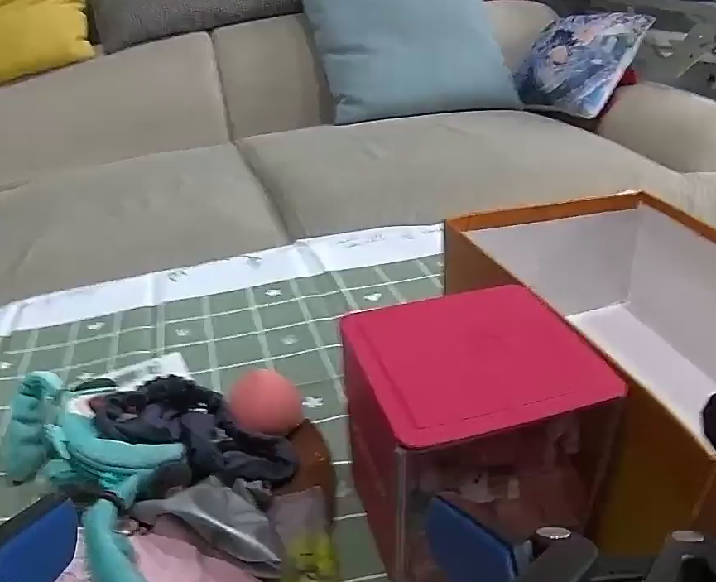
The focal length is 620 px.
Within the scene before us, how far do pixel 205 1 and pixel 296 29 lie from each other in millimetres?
215

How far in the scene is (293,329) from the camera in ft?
1.808

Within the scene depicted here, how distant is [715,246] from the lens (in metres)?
0.433

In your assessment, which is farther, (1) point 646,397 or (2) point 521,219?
(2) point 521,219

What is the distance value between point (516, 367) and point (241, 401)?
0.197 m

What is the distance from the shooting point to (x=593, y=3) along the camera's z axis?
1429mm

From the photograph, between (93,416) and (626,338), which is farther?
(626,338)

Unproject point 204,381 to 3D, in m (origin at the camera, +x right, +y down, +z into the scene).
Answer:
(-0.123, 0.072, 0.484)

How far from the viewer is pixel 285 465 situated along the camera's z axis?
0.374m

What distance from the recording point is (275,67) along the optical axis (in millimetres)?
1301

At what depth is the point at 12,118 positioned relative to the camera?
3.808 ft

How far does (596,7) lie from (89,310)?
146.0 cm

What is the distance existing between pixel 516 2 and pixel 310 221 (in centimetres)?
107.1

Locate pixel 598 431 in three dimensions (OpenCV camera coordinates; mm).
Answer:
(118, 64, 278)

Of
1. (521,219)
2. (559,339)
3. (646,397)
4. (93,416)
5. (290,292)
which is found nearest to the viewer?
(646,397)

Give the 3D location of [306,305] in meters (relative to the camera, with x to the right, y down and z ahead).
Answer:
(-0.049, 0.013, 0.589)

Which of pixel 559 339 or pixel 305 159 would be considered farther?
pixel 305 159

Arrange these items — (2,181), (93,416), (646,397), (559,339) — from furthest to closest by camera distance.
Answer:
(2,181) → (93,416) → (559,339) → (646,397)

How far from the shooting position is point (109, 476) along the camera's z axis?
12.45 inches

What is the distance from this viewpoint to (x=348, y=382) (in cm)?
33.4

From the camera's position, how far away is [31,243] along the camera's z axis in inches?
31.86

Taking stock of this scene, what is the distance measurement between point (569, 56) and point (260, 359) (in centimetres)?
107.9

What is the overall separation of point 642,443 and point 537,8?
4.948ft
